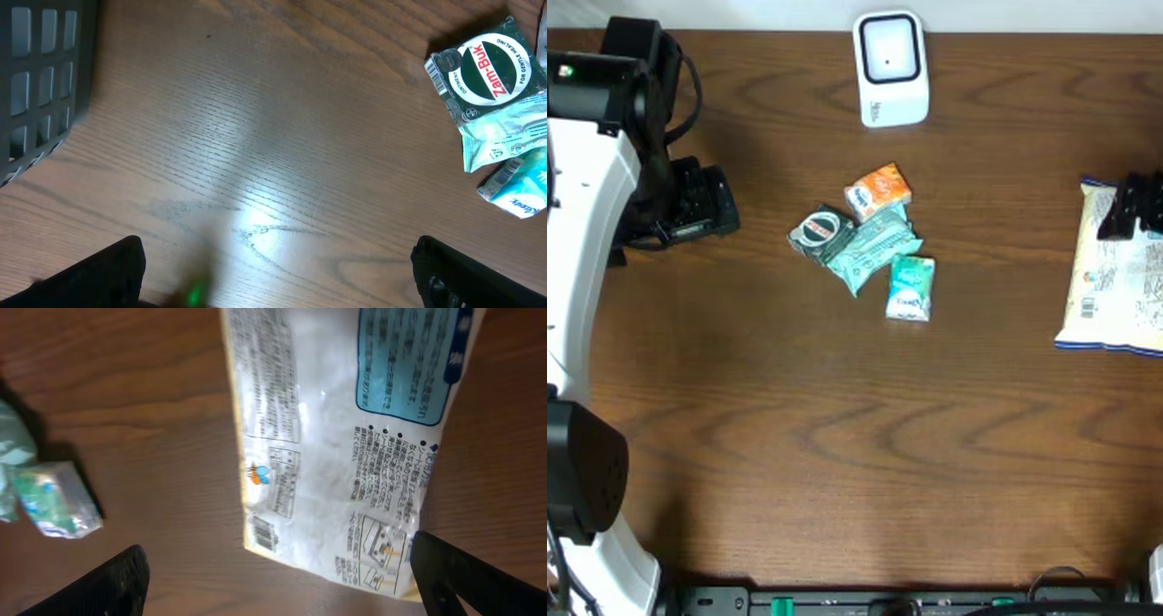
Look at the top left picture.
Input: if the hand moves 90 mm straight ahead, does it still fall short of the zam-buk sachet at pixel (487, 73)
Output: Yes.
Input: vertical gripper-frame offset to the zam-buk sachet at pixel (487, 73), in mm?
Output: Up 35 mm.
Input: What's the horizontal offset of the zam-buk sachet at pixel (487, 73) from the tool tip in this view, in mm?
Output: Right 165 mm.
